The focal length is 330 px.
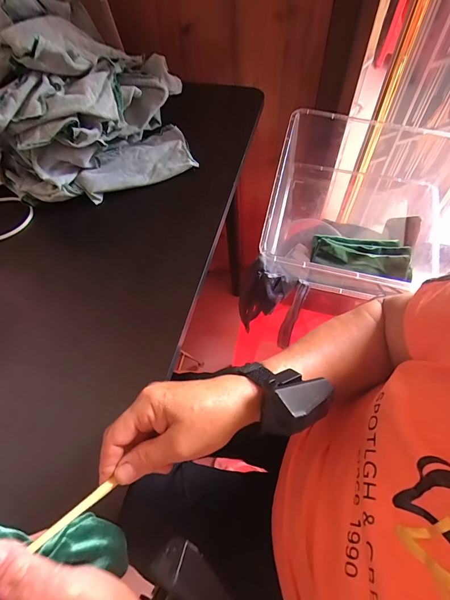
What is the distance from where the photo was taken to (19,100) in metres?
0.39

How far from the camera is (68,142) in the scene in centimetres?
42.3

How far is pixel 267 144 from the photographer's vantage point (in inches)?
31.83

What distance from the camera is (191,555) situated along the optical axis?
22.7 centimetres

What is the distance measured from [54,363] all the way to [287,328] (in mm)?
430

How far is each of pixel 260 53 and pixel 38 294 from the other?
59.9 centimetres

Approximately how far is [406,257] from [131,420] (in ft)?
1.79

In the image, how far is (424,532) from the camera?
0.624 feet

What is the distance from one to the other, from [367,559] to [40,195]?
53.1 centimetres

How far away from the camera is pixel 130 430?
0.26 m

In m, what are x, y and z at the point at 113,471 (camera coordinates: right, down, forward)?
(-0.088, 0.136, 0.260)

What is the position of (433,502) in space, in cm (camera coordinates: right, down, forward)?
(12.1, 11.7, 19.0)

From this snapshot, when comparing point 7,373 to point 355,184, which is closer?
point 7,373

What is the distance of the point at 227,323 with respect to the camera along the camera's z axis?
1.21 meters

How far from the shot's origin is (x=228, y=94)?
592 mm

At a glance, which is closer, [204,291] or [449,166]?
[449,166]

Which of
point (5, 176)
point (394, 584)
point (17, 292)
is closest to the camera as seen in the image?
point (394, 584)

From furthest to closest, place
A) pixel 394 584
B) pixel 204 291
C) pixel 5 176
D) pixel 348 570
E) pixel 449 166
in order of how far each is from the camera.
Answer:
pixel 204 291
pixel 449 166
pixel 5 176
pixel 348 570
pixel 394 584

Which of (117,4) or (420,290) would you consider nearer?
(420,290)

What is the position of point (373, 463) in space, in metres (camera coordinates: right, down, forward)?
(0.107, 0.118, 0.237)

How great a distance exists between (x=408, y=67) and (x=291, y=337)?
1.846 ft

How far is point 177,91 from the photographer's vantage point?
0.50m

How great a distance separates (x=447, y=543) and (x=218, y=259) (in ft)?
3.35
